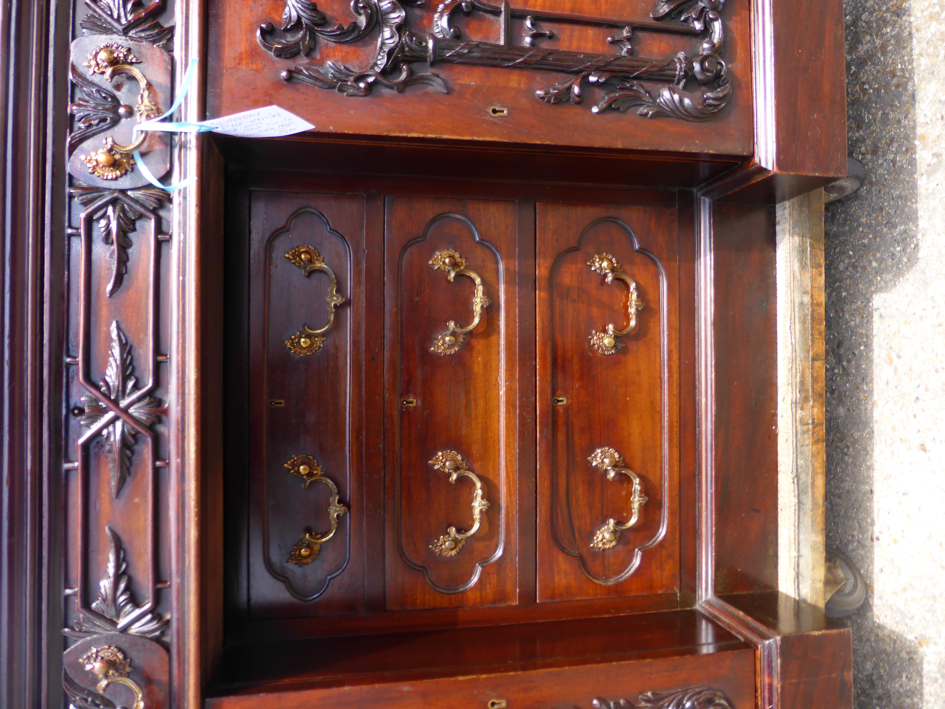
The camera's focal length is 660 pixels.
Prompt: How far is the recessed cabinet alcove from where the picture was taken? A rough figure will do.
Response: Approx. 70 cm.

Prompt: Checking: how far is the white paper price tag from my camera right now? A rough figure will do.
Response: Approx. 55 cm.

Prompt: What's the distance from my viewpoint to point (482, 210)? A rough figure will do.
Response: Approx. 71 cm.

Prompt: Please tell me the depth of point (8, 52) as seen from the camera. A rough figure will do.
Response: Approx. 53 cm.

